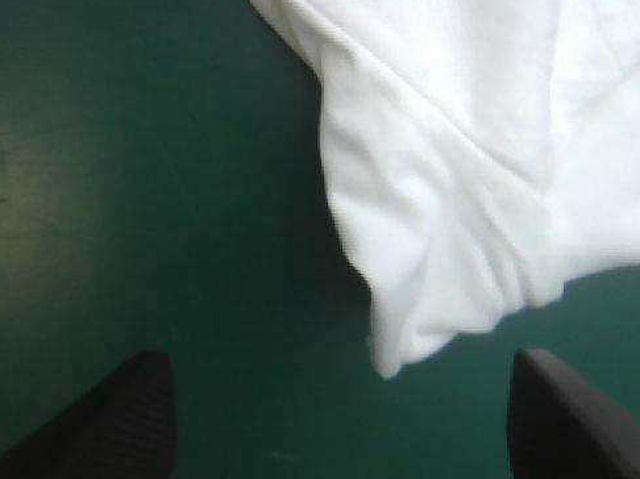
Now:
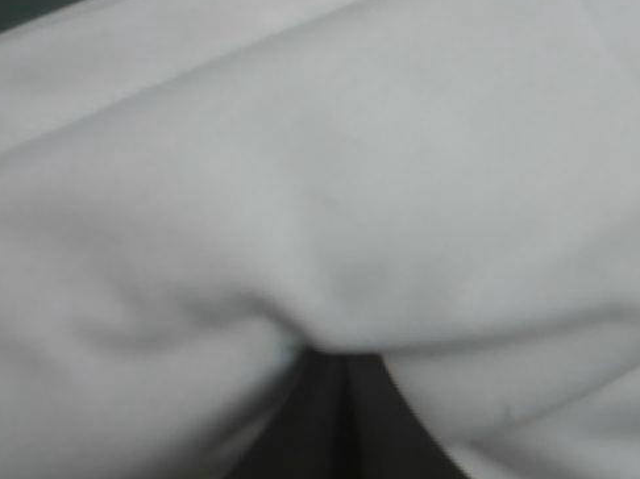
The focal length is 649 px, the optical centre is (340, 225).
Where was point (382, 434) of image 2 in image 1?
on the gripper
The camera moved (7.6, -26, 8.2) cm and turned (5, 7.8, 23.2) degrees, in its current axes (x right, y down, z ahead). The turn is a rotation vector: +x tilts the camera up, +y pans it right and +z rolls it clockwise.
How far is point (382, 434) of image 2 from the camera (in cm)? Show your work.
Match in image 1: it moves with the camera, so can't triangulate
Depth by eye ≈ 8.6 cm
